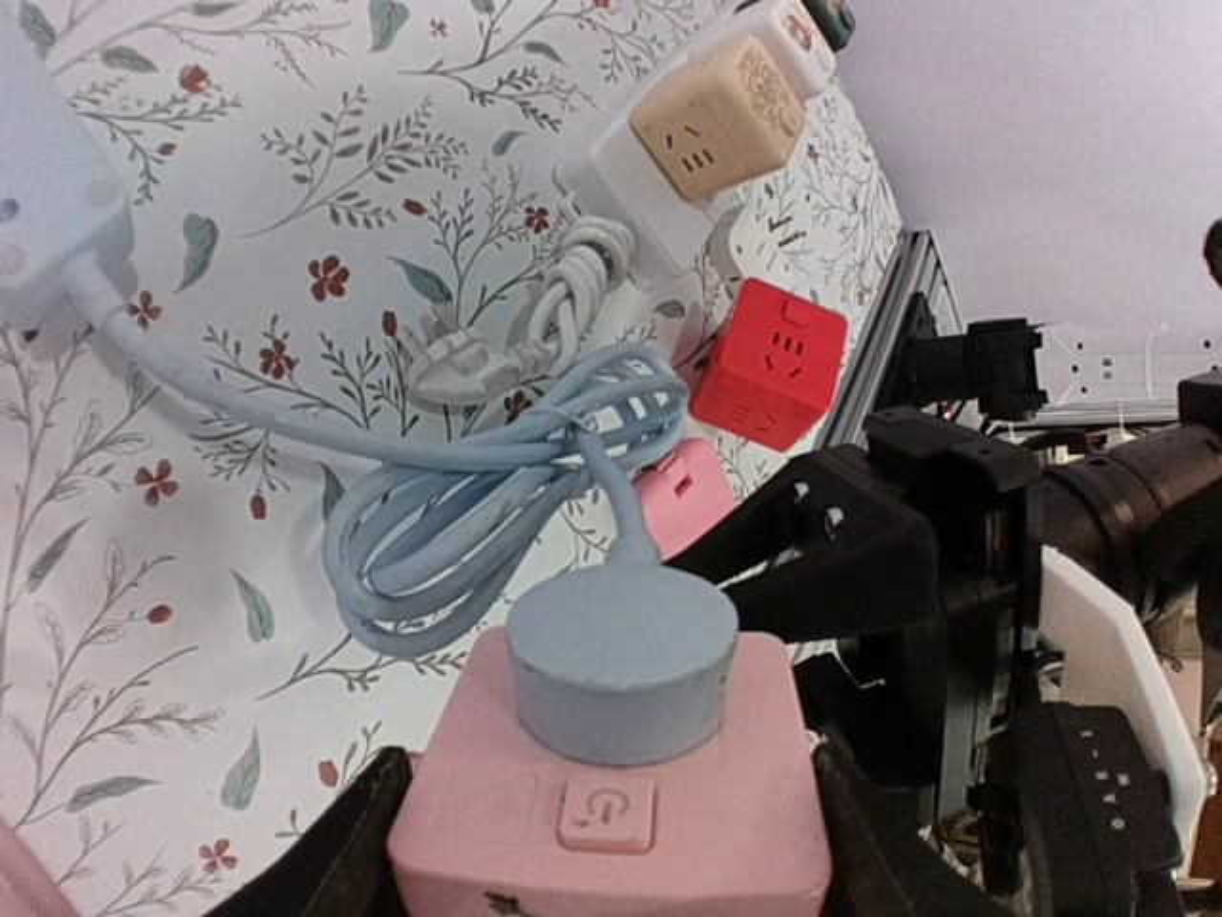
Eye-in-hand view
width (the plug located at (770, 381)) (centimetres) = 6.3
